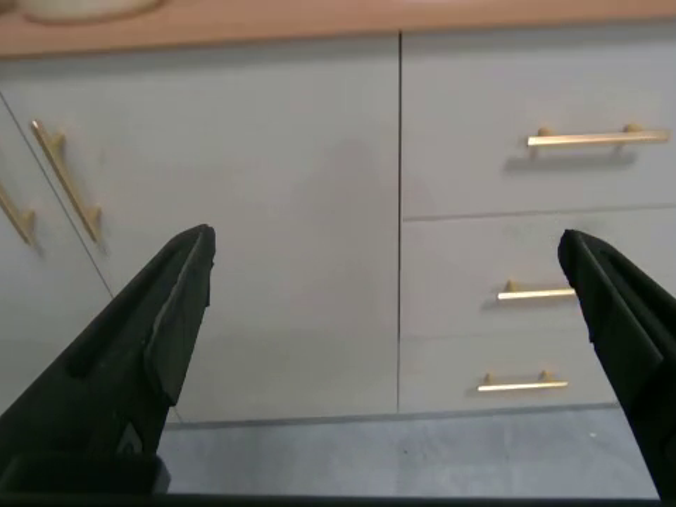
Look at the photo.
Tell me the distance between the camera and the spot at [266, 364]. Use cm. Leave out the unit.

72

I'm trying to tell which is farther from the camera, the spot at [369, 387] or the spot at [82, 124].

spot at [369, 387]

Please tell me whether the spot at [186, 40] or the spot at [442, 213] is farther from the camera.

spot at [442, 213]

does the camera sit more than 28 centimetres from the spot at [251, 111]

Yes.

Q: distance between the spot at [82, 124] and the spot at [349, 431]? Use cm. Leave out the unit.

68

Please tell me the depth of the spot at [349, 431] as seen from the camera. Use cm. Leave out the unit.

88

